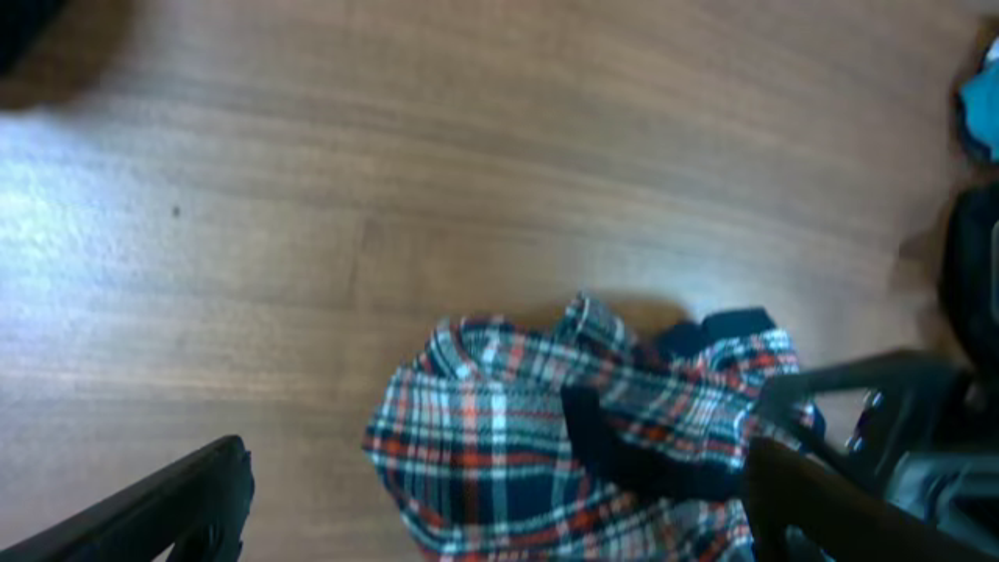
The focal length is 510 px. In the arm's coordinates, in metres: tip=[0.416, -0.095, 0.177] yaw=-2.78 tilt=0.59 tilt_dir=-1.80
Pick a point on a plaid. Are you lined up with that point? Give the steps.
Plaid: at (501, 500)
Where the gripper would land: (373, 352)
Error right in the picture ~ 0.068 m
Error up in the picture ~ -0.081 m
Picture right, in the arm's axes = (cos(yaw), sin(yaw)) = (cos(-2.78), sin(-2.78)) = (-0.935, -0.354)
Picture up, in the arm's axes = (-sin(yaw), cos(yaw)) = (0.354, -0.935)
Move = error right * picture right + error up * picture up = 0.068 * (-0.935, -0.354) + (-0.081) * (0.354, -0.935) = (-0.092, 0.052) m
New position = tip + move = (0.416, -0.095) + (-0.092, 0.052) = (0.324, -0.043) m
Length of the move = sqrt((-0.092)**2 + 0.052**2) = 0.106 m
Lined up (within 0.02 m)? 0.106 >= 0.02, so no
